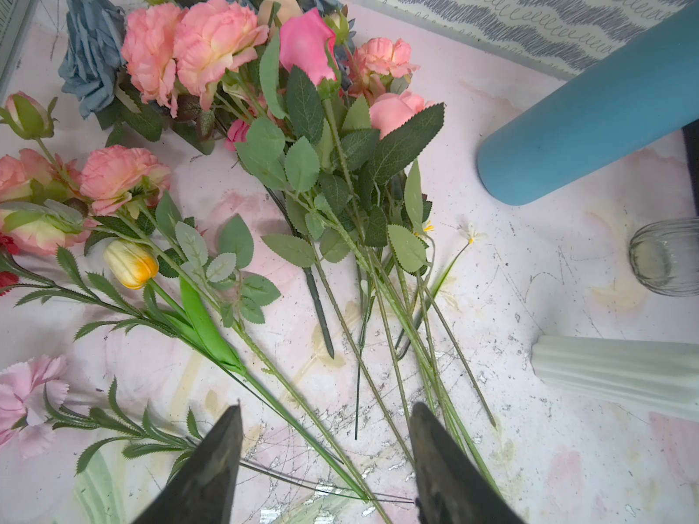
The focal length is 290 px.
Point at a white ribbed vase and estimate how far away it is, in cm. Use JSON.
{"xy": [602, 364], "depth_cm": 29.1}
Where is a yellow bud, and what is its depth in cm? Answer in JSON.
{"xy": [133, 264], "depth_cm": 24.9}
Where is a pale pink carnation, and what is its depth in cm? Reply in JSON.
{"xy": [11, 401], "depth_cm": 20.8}
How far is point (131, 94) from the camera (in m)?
0.26
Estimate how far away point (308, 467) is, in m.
0.28
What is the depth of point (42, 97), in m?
0.28
